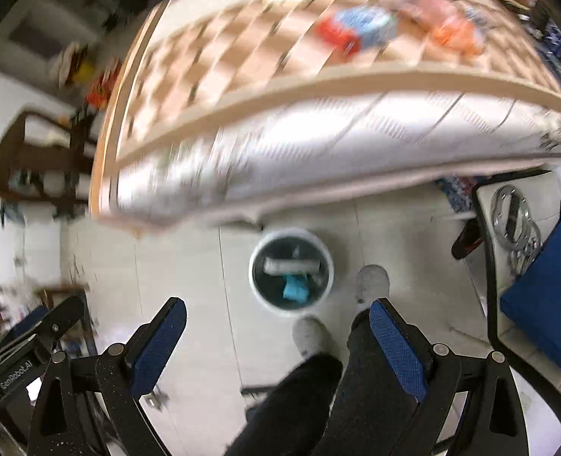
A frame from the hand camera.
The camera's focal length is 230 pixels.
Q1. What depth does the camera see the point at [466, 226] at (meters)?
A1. 0.752m

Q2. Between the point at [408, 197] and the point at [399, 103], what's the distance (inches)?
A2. 31.1in

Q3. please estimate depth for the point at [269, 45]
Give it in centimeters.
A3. 22.3cm

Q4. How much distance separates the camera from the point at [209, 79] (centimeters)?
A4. 23.7cm

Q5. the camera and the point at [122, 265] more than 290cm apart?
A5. no

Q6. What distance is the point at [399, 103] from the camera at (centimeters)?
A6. 17.5cm

